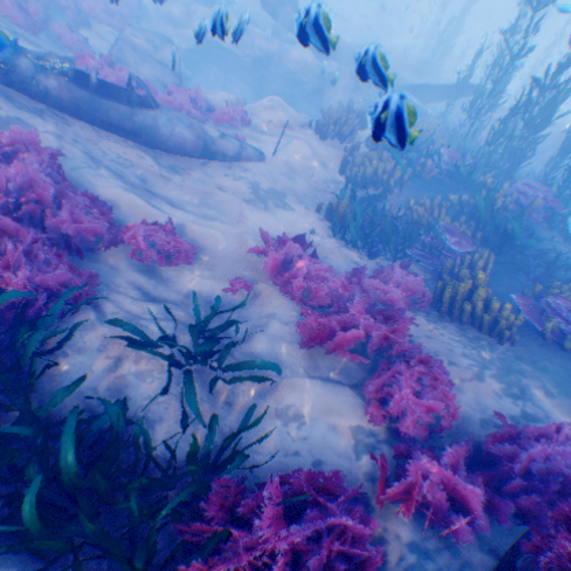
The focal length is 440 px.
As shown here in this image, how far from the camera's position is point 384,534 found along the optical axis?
162 inches

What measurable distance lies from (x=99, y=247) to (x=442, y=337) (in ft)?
18.7

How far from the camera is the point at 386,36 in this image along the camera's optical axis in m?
48.5

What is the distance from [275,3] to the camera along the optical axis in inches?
810

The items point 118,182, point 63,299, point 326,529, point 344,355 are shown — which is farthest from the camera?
point 118,182

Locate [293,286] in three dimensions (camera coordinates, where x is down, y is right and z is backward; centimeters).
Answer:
(4, 12, -702)

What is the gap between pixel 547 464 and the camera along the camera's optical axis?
171 inches

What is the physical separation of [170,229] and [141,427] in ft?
13.5

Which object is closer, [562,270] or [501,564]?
[501,564]

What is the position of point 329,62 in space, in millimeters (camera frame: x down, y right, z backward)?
(-10453, 2034, -21179)

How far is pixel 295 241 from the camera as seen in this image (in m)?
8.24

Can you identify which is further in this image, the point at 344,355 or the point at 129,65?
the point at 129,65

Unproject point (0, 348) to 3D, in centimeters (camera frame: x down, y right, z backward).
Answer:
(69, -307, -460)

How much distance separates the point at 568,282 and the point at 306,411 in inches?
253

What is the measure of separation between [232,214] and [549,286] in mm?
6449

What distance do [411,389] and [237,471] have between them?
2.30 meters

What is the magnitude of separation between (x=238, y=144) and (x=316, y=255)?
450 centimetres

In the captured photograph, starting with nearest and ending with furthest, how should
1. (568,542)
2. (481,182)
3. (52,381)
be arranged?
(568,542)
(52,381)
(481,182)

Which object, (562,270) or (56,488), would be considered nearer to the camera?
(56,488)

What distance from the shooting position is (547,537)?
3251 mm

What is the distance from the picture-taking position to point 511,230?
9.67 m

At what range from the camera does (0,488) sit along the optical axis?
12.3 feet

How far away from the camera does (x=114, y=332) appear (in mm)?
5512
